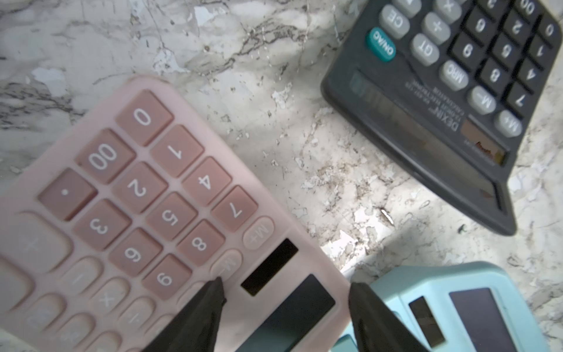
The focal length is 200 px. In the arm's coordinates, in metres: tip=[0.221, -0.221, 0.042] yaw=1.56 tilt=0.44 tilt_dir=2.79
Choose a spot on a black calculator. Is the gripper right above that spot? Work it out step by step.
Black calculator: at (435, 79)
Going straight down, the gripper lands at: (276, 260)
Gap right in the picture ≈ 0.079 m
Gap up in the picture ≈ 0.097 m
Picture right, in the arm's axes = (cos(yaw), sin(yaw)) = (cos(1.56), sin(1.56)) = (0.011, 1.000)
Picture up, in the arm's axes = (-sin(yaw), cos(yaw)) = (-1.000, 0.011)
Move = gap right * picture right + gap up * picture up = 0.079 * (0.011, 1.000) + 0.097 * (-1.000, 0.011) = (-0.096, 0.080) m
Target = tip + move = (0.221, -0.221) + (-0.096, 0.080) = (0.125, -0.141) m
Distance to move = sqrt((-0.096)^2 + 0.080^2) = 0.125 m
Lined up (within 0.02 m)? 0.125 >= 0.02, so no
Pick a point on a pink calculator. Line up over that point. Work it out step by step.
Pink calculator: at (139, 213)
Going straight down, the gripper lands at: (276, 260)
Gap right in the picture ≈ -0.059 m
Gap up in the picture ≈ 0.038 m
Picture right, in the arm's axes = (cos(yaw), sin(yaw)) = (cos(1.56), sin(1.56)) = (0.011, 1.000)
Picture up, in the arm's axes = (-sin(yaw), cos(yaw)) = (-1.000, 0.011)
Move = gap right * picture right + gap up * picture up = -0.059 * (0.011, 1.000) + 0.038 * (-1.000, 0.011) = (-0.039, -0.059) m
Target = tip + move = (0.221, -0.221) + (-0.039, -0.059) = (0.182, -0.280) m
Distance to move = sqrt((-0.039)^2 + (-0.059)^2) = 0.071 m
Lined up before moving (within 0.02 m)? 0.071 >= 0.02, so no
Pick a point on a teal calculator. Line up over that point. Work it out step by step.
Teal calculator: at (460, 307)
Going straight down, the gripper lands at: (276, 260)
Gap right in the picture ≈ 0.097 m
Gap up in the picture ≈ -0.016 m
Picture right, in the arm's axes = (cos(yaw), sin(yaw)) = (cos(1.56), sin(1.56)) = (0.011, 1.000)
Picture up, in the arm's axes = (-sin(yaw), cos(yaw)) = (-1.000, 0.011)
Move = gap right * picture right + gap up * picture up = 0.097 * (0.011, 1.000) + (-0.016) * (-1.000, 0.011) = (0.017, 0.097) m
Target = tip + move = (0.221, -0.221) + (0.017, 0.097) = (0.238, -0.124) m
Distance to move = sqrt(0.017^2 + 0.097^2) = 0.098 m
Lined up before moving (within 0.02 m)? 0.098 >= 0.02, so no
